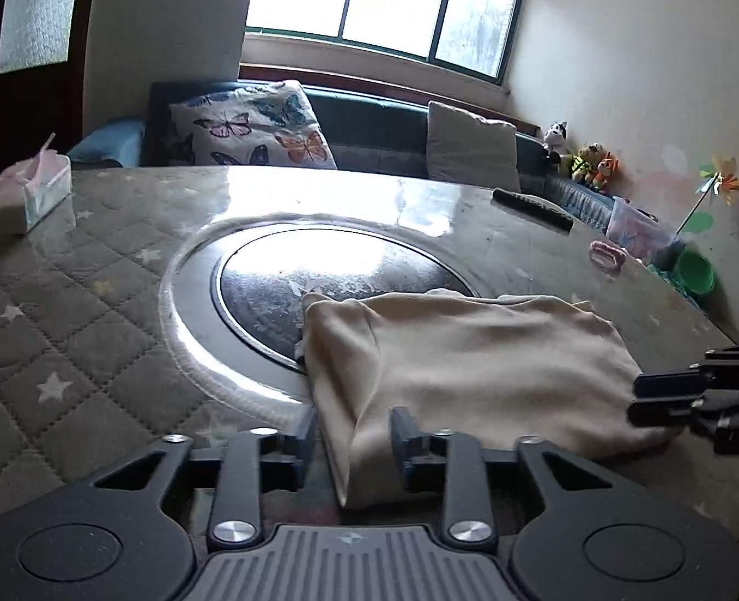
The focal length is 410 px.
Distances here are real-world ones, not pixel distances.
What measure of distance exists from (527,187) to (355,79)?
1255 mm

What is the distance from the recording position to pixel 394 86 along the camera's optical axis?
2309 millimetres

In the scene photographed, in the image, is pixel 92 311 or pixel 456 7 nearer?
pixel 92 311

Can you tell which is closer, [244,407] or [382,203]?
[244,407]

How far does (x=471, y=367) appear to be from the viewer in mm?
242

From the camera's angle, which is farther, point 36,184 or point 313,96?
point 313,96

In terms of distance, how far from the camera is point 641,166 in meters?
1.899

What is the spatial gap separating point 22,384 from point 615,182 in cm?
271.4

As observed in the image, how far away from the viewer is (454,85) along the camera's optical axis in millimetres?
2714

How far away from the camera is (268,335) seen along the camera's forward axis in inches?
10.64

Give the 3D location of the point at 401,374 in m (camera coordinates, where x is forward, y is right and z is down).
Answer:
(0.223, 0.018, 0.041)

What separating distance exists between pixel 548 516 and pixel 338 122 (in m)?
2.029

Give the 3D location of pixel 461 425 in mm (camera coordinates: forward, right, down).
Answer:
(192, 46, 62)

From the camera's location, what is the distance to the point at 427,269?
1.315 ft

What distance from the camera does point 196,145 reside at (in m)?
1.361

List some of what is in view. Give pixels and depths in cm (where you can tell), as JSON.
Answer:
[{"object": "dark glass disc", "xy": [295, 272]}, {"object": "round table", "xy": [50, 315], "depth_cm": 22.1}]

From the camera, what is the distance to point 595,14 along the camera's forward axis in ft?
6.229
